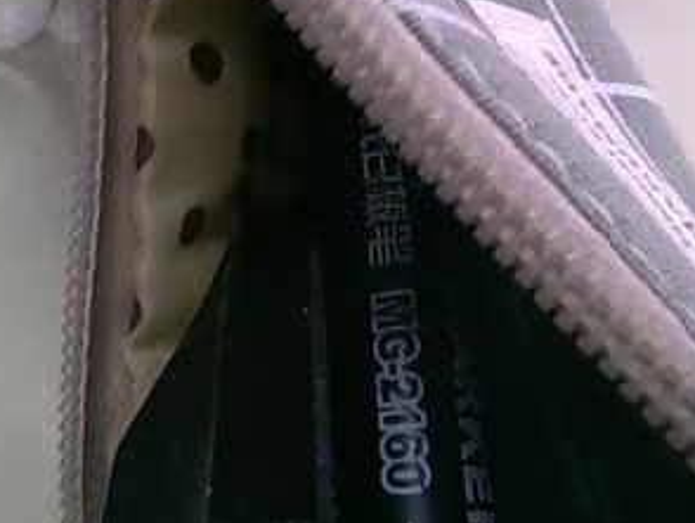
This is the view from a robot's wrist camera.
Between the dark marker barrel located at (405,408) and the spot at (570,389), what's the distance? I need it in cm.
Approximately 1.2 centimeters
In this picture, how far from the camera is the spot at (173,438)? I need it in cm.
Approximately 6.4 centimeters
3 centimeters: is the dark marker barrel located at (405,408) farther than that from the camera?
Yes
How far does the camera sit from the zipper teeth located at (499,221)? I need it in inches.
Approximately 2.3 inches
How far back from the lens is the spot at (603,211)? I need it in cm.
Approximately 6.3 centimeters
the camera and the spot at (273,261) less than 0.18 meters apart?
Yes
